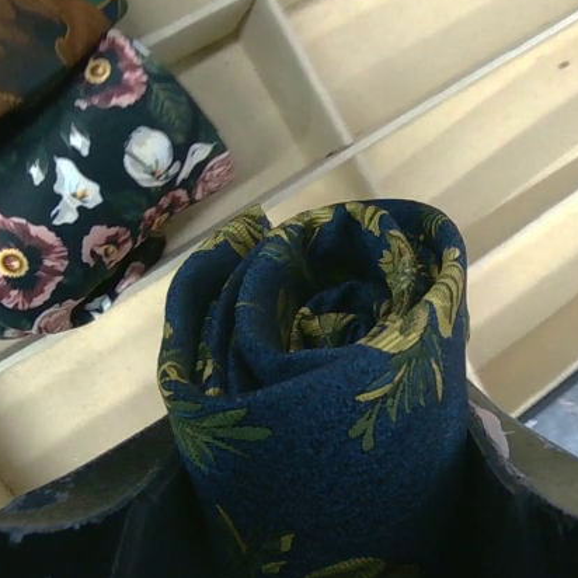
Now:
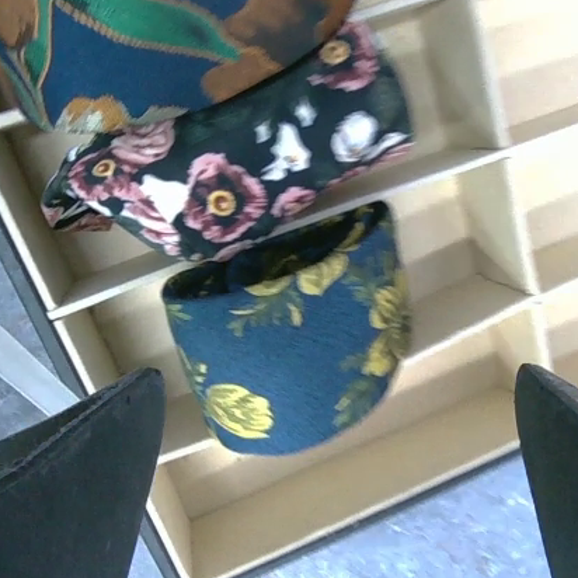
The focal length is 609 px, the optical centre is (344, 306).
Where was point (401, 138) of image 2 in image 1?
[209, 148]
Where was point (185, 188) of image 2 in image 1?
out of view
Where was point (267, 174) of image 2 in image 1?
[57, 218]
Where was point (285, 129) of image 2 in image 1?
[62, 164]
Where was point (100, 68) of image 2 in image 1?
out of view
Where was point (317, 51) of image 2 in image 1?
[78, 73]
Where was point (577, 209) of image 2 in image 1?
[469, 196]
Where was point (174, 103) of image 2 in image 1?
out of view
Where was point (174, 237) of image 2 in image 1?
out of view
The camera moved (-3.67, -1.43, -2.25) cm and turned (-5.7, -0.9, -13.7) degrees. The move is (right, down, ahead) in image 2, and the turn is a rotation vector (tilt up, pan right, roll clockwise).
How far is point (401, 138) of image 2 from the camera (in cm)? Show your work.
In image 1: (209, 148)
Lens distortion: small
Corrected for the turn = (209, 148) rotated by (5.7, 0.9, 13.7) degrees = (264, 55)
Parallax in x = 264 - 401 = -137 px
Pixels from centre = 264 - 344 = -80 px
Depth = (focal length * move right - pixels from centre * move ahead) / parallax = (609 * (-3.67) - (-80) * (-2.25)) / (-137) = (-2235.03 - 180) / (-137) = -2415.03 / (-137) = 17.6 cm
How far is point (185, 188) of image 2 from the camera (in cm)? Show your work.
In image 1: out of view, so can't triangulate
Depth ~ 15.7 cm
